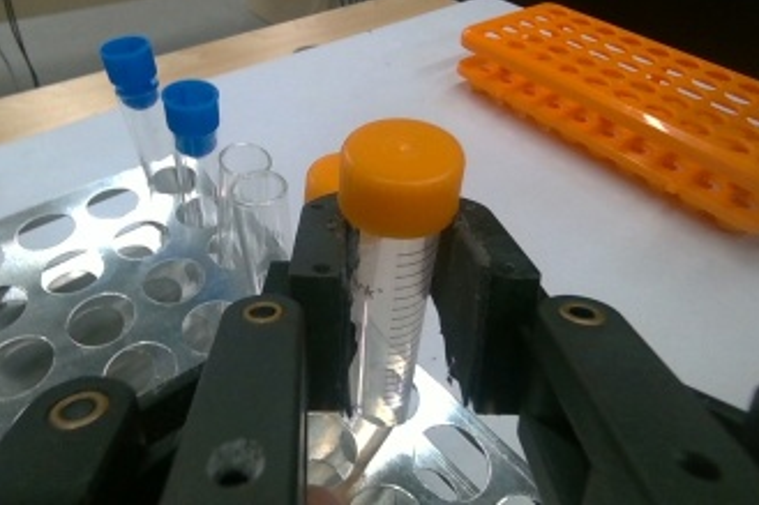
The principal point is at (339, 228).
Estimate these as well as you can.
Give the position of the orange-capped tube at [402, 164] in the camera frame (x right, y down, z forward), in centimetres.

(1.1, -1.1, 8.8)

